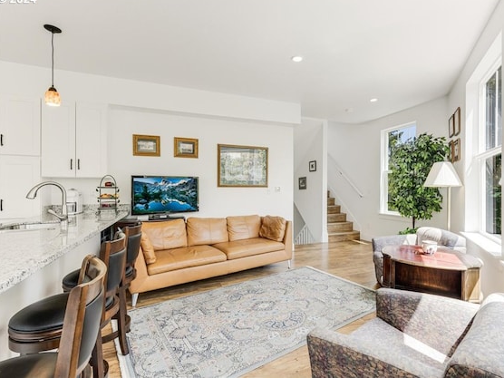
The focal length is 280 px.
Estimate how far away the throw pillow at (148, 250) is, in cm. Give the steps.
Endpoints: (142, 232), (152, 264)
Physical size ≈ 36.9 cm
Size in the image = √((152 - 142)² + (264 - 232)²) = 34 px
Distance from the camera = focal length × physical size / size in the image = 280 × 36.9 / 34 = 303.9 cm
